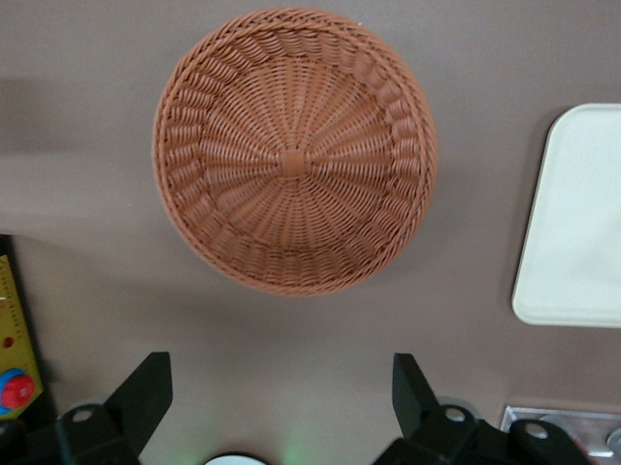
[request] What's the distance to point (491,371) from the camera position? A rough figure will do.
[reply] 524 mm
[request] Report the point-to-point distance between point (566,439) and point (522,443). A rough figure will do.
[reply] 13 mm
[request] What is the distance between the camera and point (522,443)? A rough figure will do.
[reply] 92 mm
[request] Nearer to camera: point (445,213), or point (566,439)?
[reply] point (566,439)
[request] Need the closer of point (422,59) and point (70,160) to the camera.
[reply] point (422,59)
[request] Point (93,354) is how far from the camera? A rough figure will do.
[reply] 564 mm
